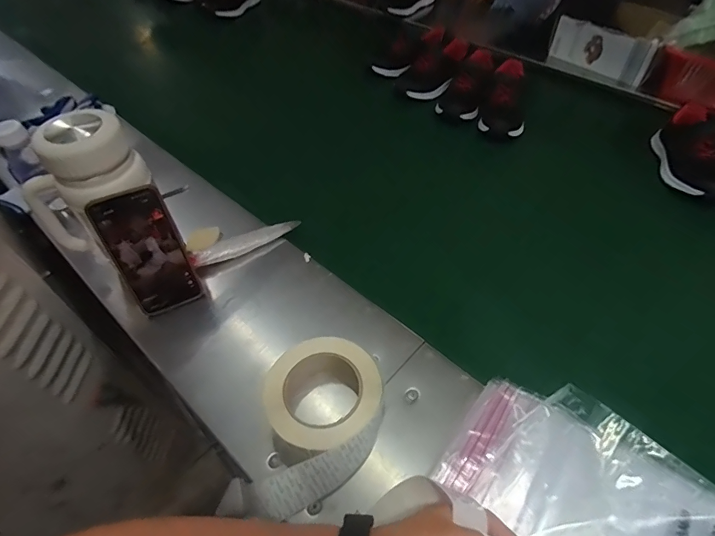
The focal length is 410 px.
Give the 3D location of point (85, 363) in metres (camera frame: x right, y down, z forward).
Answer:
(-0.436, 0.153, 0.660)

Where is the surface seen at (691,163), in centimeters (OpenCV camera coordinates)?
(56.6, -17.7, 69.9)

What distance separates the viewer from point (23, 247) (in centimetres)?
73.4

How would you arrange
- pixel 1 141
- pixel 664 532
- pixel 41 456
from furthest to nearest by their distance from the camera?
pixel 41 456, pixel 1 141, pixel 664 532

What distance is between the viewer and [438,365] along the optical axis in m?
0.483

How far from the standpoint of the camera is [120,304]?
60.5 cm

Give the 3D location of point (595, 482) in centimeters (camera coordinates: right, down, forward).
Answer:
(20.9, 18.9, 36.2)

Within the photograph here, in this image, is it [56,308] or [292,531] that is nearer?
[292,531]

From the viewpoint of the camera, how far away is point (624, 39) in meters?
0.844

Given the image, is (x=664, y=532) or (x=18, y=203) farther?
(x=18, y=203)

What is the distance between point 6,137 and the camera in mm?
574

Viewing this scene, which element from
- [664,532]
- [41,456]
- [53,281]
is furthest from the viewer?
[53,281]

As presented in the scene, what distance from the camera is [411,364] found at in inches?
19.19

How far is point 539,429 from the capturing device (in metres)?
0.393

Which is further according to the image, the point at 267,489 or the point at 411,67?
the point at 411,67

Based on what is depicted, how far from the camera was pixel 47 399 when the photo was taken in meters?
0.603

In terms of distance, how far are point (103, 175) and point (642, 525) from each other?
2.018 feet

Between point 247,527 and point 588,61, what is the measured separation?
3.519 ft

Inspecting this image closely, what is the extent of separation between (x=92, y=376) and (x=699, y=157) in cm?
107.6

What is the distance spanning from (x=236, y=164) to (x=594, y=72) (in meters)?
0.865

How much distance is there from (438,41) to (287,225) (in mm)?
600

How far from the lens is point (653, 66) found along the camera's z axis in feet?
2.777

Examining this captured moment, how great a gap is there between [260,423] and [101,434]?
44.6 cm
